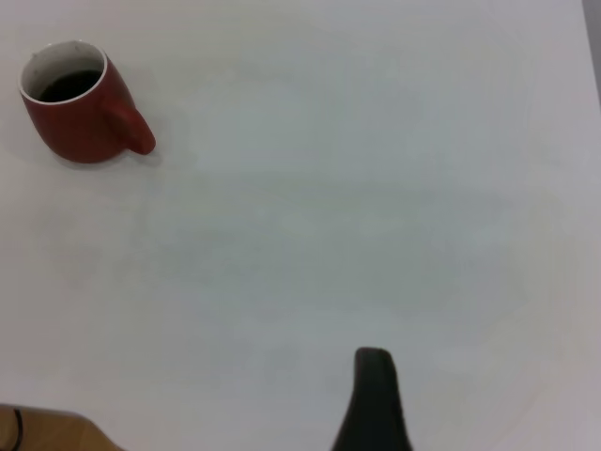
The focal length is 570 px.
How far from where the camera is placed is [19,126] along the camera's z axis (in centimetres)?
60.4

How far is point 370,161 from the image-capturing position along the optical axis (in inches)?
22.68

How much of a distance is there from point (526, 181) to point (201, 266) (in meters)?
0.324

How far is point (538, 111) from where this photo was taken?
60.3cm

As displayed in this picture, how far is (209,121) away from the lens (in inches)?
23.76

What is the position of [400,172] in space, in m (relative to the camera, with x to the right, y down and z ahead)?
(0.105, -0.058, 0.569)

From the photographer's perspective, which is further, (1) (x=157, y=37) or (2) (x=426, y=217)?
(1) (x=157, y=37)

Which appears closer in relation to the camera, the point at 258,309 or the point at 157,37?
the point at 258,309

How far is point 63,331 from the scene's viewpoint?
19.48 inches

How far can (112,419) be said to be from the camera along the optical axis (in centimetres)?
45.9

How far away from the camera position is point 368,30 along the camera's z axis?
0.665m

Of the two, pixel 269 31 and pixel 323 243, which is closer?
pixel 323 243

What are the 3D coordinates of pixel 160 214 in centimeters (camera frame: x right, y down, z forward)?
(-13.0, -1.5, 55.0)

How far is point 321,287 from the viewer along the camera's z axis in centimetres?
51.0

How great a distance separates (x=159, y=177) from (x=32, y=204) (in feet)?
0.401

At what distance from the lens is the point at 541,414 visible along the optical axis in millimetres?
456

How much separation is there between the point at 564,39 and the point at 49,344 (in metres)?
0.624

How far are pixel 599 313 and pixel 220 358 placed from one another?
0.327m

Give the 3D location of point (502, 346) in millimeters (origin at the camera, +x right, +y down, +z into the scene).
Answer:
(174, 97, 483)

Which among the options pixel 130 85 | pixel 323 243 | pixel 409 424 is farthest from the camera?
pixel 130 85

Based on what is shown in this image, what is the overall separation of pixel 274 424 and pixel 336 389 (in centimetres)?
5.7

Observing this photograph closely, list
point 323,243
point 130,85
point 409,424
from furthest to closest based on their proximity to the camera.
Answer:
point 130,85 > point 323,243 > point 409,424
